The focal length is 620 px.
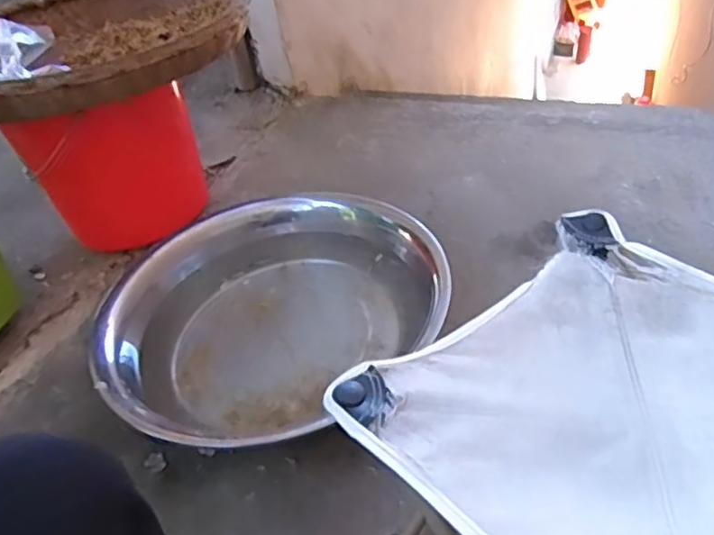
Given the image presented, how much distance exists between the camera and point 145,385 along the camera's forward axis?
0.854m

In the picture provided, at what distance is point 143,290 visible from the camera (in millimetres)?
973

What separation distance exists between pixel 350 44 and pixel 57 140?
1.103m

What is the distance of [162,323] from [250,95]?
0.847m

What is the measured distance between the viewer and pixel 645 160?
116.0 centimetres

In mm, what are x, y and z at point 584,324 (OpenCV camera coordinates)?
(222, 55, 589)

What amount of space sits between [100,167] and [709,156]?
1115 millimetres

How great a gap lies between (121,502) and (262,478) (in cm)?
41.4

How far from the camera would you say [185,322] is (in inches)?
37.31

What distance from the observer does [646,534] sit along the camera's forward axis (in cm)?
41.1

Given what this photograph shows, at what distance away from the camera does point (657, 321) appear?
569mm

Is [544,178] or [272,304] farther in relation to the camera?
[544,178]

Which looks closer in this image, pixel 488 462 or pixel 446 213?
pixel 488 462

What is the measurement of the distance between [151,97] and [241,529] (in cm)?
68.3

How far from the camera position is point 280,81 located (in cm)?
155.3

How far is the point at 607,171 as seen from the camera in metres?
1.160

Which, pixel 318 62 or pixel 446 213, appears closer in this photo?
pixel 446 213

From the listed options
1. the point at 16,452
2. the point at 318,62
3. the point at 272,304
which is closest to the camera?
the point at 16,452

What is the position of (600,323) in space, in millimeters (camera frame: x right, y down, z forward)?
(237, 55, 585)

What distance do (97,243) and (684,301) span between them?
0.969 meters

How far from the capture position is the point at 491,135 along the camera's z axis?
1.315 metres

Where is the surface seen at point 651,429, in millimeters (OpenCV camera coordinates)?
(235, 128, 484)

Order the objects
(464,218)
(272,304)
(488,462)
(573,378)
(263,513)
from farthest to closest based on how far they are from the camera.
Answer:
1. (464,218)
2. (272,304)
3. (263,513)
4. (573,378)
5. (488,462)
